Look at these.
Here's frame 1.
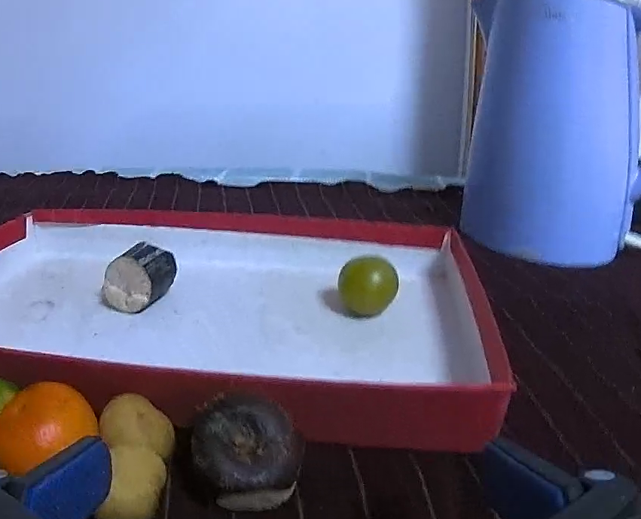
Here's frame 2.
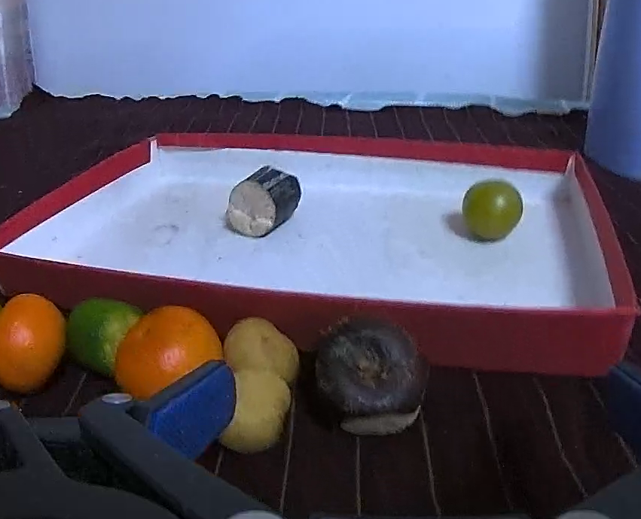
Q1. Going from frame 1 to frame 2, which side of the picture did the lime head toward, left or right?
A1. right

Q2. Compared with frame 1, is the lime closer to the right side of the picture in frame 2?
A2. yes

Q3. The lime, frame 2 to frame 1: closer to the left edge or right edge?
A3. left edge

